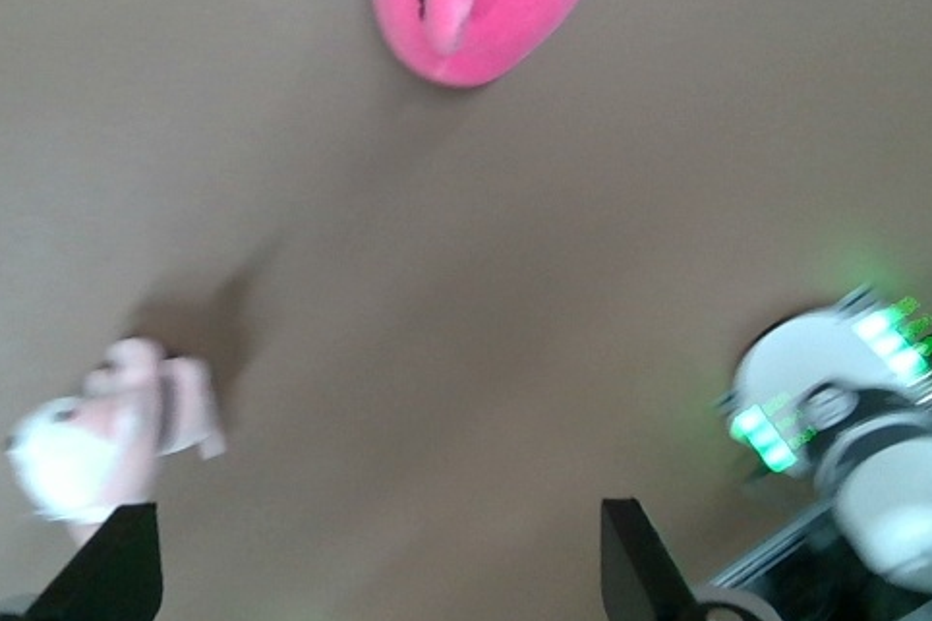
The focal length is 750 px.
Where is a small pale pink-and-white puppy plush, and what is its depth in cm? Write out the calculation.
Pixel: (84, 453)
Edges: (26, 491), (208, 373)
Size in the image = sqrt((208 - 26)^2 + (491 - 373)^2) = 217 px
Actual size: about 18.5 cm
Depth = focal length * actual size / size in the image = 750 * 18.5 / 217 = 63.9 cm
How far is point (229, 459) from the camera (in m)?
0.797
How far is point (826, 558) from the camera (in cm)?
82.4
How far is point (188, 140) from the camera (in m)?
0.648
